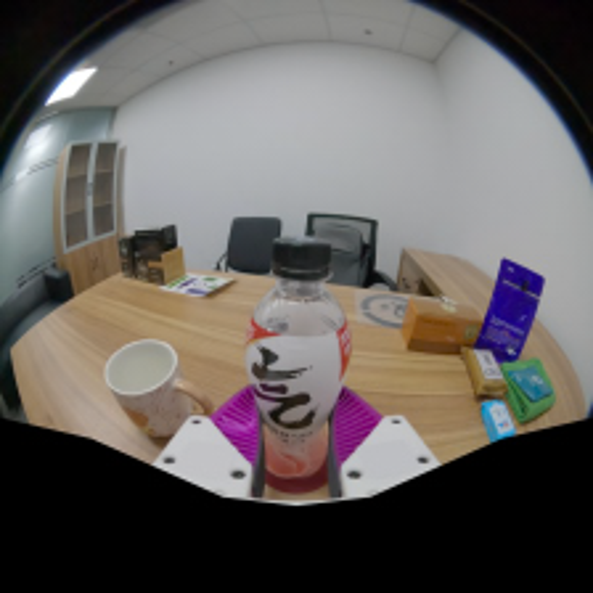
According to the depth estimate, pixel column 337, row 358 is ten centimetres from the camera.
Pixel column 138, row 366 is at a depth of twenty-two centimetres.
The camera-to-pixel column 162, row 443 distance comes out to nineteen centimetres.
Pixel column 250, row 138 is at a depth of one hundred forty-five centimetres.
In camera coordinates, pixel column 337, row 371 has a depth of ten centimetres.
